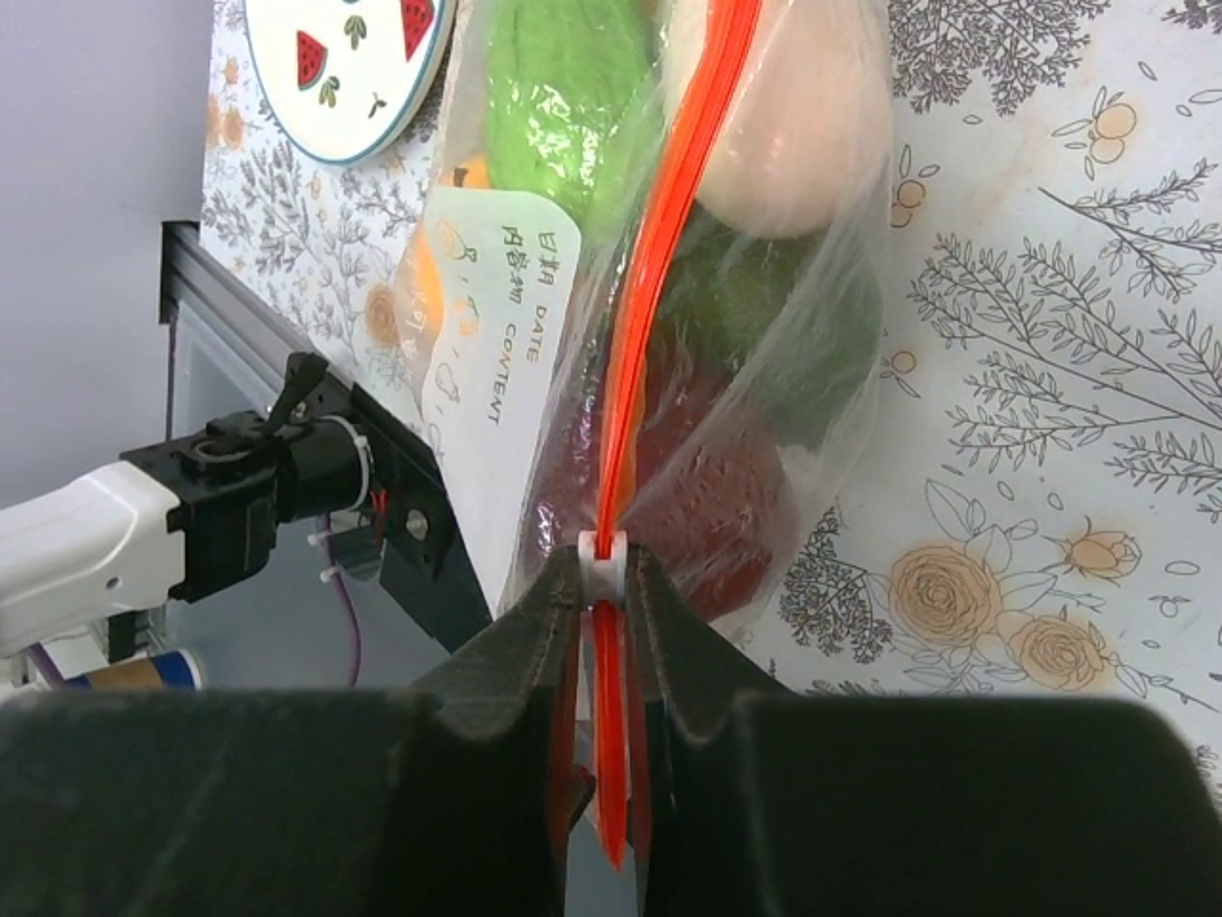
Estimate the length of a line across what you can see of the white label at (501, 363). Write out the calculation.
Physical size ≈ 9.0 cm
Endpoints: (501, 191), (501, 597)
Size in the image = 597 − 191 = 406 px
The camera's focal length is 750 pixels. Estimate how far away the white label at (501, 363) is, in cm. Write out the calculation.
Depth = focal length × physical size / size in the image = 750 × 9.0 / 406 = 16.6 cm
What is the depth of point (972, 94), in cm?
24.3
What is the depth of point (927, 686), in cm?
29.0
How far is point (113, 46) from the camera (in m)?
0.541
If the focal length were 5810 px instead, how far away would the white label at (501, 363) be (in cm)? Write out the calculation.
Depth = focal length × physical size / size in the image = 5810 × 9.0 / 406 = 128.8 cm
